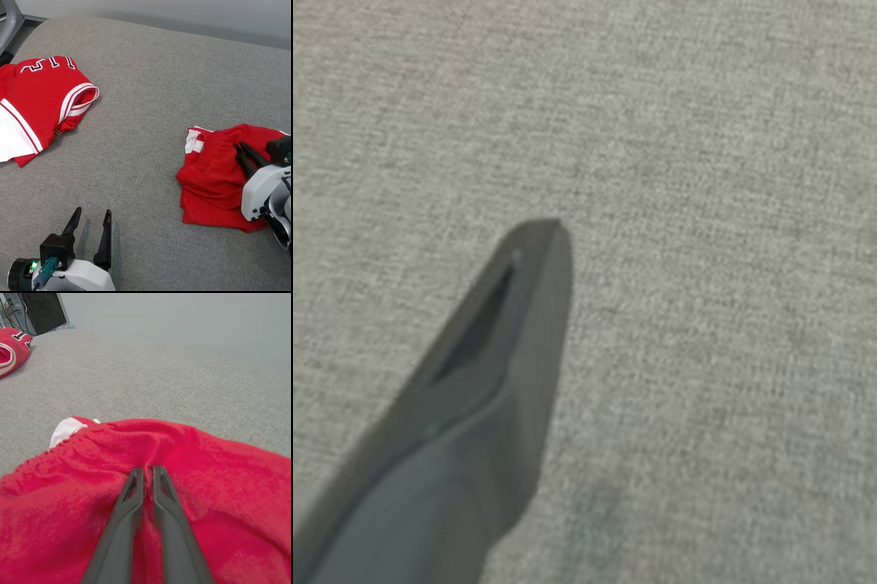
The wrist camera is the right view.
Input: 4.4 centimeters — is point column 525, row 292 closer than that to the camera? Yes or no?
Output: No.
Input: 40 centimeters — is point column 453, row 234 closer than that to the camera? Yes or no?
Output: Yes.
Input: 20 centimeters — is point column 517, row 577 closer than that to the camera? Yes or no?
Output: Yes.
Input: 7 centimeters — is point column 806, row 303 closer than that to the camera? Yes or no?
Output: No.
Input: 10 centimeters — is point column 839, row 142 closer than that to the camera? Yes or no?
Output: No.
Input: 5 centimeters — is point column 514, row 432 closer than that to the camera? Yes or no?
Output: No.
